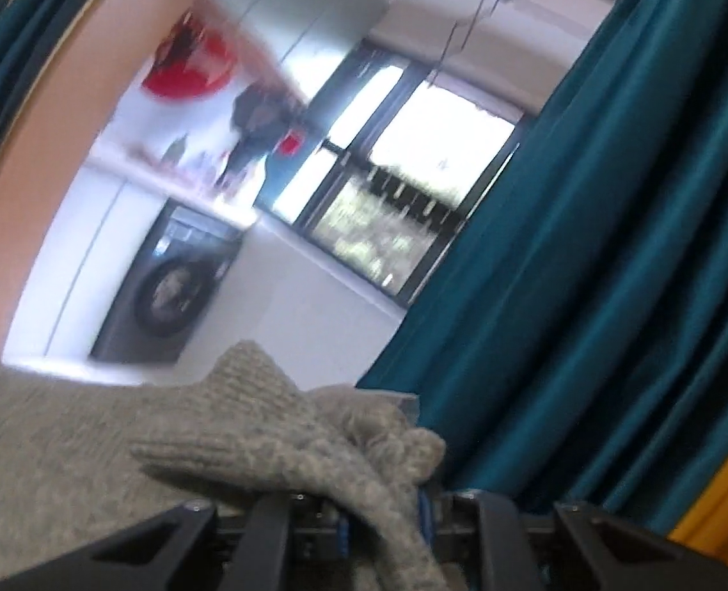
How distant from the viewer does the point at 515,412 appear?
0.42m

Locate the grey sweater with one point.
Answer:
[281,437]

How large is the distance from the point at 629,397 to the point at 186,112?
1.62 metres

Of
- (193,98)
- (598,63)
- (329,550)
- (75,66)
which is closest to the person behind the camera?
(329,550)

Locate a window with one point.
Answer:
[409, 181]

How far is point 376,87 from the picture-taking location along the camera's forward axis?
196.6cm

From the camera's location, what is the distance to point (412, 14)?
1924mm

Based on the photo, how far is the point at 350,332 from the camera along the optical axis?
68.70 inches

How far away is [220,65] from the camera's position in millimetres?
1449

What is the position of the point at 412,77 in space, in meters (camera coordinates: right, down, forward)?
(0.203, -0.979, 1.933)

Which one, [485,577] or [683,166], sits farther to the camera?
[683,166]

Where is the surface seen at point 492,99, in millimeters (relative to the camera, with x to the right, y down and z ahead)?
(529, -844, 1819)

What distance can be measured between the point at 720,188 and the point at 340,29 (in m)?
1.85

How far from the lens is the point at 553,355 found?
1.373 ft

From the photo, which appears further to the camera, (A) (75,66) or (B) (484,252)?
(A) (75,66)

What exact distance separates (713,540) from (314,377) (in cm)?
147.6

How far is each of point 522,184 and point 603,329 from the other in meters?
0.20

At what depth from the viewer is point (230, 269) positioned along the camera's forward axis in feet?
6.47

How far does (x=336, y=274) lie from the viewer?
1.81m
